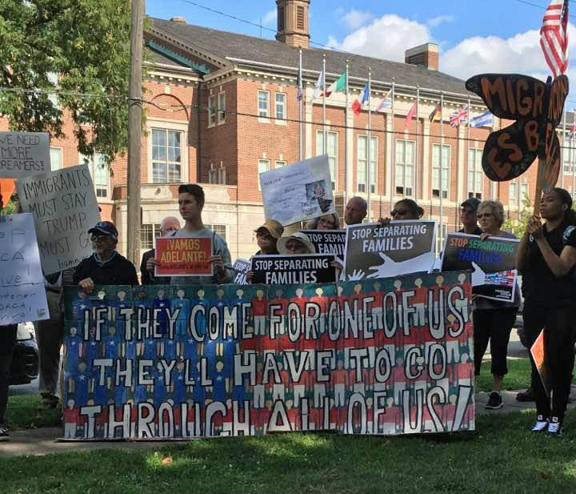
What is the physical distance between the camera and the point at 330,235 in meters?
6.68

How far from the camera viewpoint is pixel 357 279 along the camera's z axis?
19.7 feet

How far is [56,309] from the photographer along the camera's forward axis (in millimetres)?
6695

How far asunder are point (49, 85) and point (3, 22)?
6.33 feet

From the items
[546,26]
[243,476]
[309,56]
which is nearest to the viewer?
[243,476]

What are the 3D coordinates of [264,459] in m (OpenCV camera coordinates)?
(-0.16, 1.42, 4.88)

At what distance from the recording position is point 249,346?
5.63m

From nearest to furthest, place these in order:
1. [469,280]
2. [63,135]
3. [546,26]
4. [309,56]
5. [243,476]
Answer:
1. [243,476]
2. [469,280]
3. [546,26]
4. [63,135]
5. [309,56]

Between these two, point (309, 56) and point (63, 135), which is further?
point (309, 56)

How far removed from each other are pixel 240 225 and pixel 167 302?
29.6 metres

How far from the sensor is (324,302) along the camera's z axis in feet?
18.7

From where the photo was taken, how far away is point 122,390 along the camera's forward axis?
5.54 m

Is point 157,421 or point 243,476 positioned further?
point 157,421

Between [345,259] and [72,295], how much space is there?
222cm

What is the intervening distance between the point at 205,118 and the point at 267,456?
3347 centimetres

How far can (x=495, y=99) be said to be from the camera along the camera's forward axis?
532cm

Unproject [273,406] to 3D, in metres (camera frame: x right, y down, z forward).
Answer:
(-0.11, 1.22, 5.59)

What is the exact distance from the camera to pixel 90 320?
5625 millimetres

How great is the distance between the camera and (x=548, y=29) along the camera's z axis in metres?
7.05

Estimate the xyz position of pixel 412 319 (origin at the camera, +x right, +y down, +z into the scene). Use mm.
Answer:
(936, 548, 5492)

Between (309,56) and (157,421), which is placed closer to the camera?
(157,421)

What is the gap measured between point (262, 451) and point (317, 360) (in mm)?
888

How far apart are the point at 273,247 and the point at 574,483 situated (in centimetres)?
328
